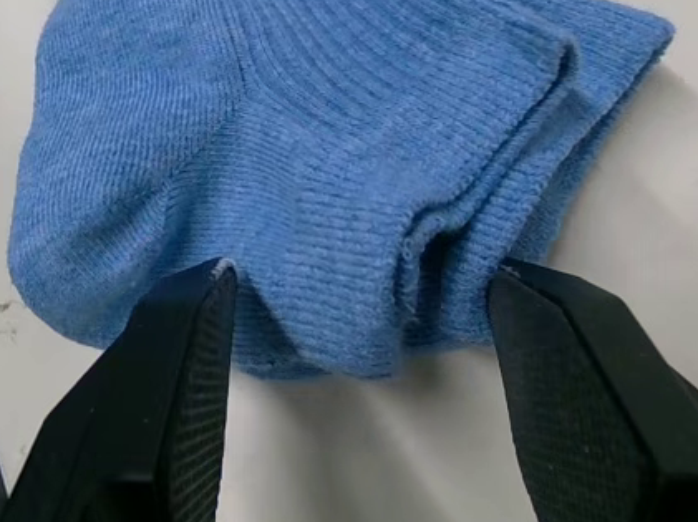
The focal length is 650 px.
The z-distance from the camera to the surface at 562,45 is 9.4 centimetres.
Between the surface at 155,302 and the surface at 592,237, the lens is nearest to the surface at 155,302.
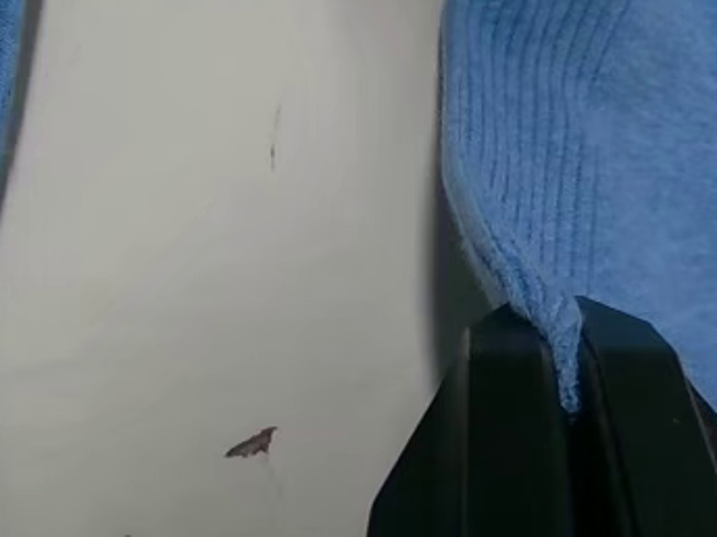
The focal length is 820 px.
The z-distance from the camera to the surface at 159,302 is 12.0 centimetres.
